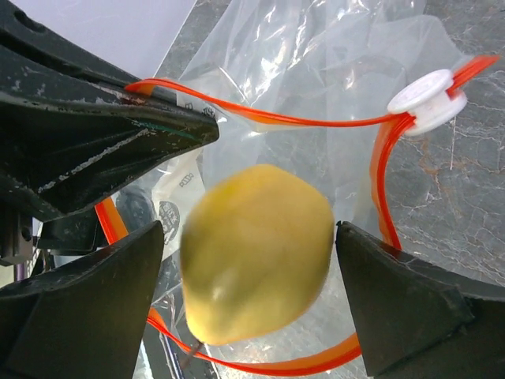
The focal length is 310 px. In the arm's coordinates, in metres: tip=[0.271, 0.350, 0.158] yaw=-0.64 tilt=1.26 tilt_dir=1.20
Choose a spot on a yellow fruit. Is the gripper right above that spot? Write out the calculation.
Yellow fruit: pixel (256, 241)
Spot straight below the gripper: (248, 225)
Gap right in the image ~ 0.021 m
Gap up in the image ~ -0.011 m
Image right, in the arm's axes = (cos(yaw), sin(yaw)) = (cos(-0.64), sin(-0.64)) = (0.802, -0.597)
Image up, in the arm's axes = (-sin(yaw), cos(yaw)) = (0.597, 0.802)
Move = gap right * image right + gap up * image up = 0.021 * (0.802, -0.597) + (-0.011) * (0.597, 0.802) = (0.010, -0.021) m
Target = tip + move = (0.271, 0.350) + (0.010, -0.021) = (0.281, 0.329) m
Length of the move = sqrt(0.010**2 + (-0.021)**2) = 0.023 m
Lined up (within 0.02 m)? 0.023 >= 0.02, so no
